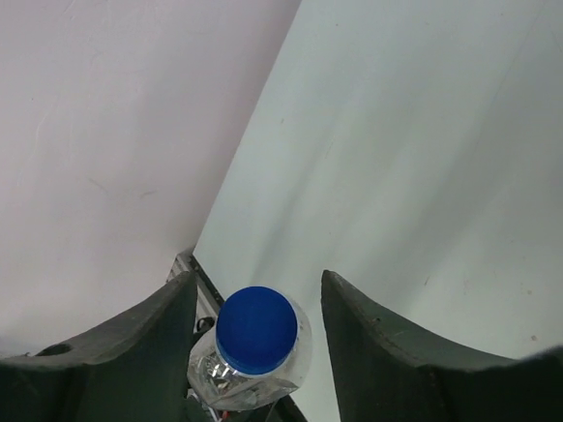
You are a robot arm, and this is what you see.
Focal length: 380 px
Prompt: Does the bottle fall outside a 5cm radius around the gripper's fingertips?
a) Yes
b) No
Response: b

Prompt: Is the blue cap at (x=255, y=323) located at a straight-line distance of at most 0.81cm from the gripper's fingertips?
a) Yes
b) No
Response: b

